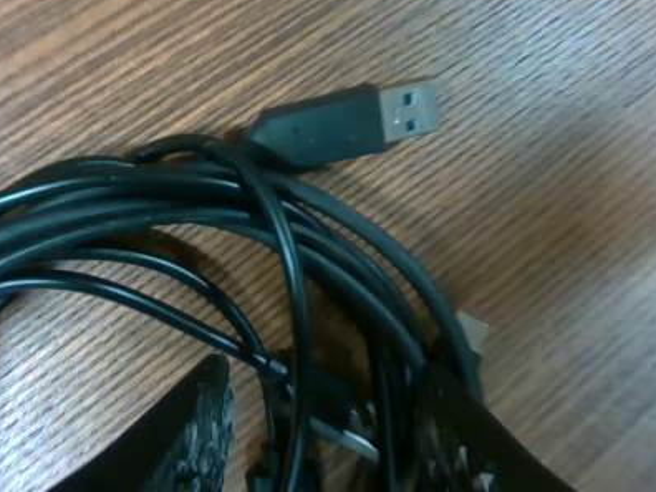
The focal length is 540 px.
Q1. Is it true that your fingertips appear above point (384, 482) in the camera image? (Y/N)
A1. Y.

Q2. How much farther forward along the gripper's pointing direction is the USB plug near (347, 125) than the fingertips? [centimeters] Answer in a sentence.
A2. That'd be 4 centimeters.

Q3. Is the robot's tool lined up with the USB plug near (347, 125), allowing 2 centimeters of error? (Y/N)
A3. N

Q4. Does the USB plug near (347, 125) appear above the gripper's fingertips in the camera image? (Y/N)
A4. Y.

